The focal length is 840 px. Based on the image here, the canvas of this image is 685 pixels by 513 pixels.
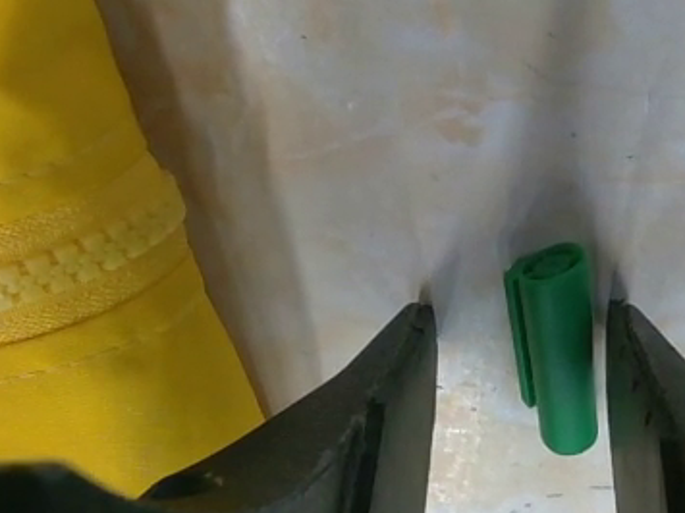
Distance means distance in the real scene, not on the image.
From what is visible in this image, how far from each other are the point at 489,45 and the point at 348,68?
0.88 inches

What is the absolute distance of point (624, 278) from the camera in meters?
0.140

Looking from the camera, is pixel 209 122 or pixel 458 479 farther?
pixel 458 479

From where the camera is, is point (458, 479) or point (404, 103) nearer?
point (404, 103)

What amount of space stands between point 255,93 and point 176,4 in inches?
0.68

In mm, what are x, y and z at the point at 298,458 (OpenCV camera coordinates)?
(-4, 19, 84)

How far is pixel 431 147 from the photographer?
0.134 m

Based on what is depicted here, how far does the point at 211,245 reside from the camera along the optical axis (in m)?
0.155

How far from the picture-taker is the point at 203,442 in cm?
14.7

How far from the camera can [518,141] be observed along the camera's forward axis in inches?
5.11

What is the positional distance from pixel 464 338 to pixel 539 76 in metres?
0.053

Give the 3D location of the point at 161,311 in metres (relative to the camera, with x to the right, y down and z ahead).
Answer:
(-0.026, 0.008, 0.134)

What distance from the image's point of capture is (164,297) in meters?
0.134

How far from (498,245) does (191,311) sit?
0.051 meters

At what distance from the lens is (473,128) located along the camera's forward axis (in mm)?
131

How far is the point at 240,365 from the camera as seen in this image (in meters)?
0.156

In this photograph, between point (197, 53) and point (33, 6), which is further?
point (197, 53)

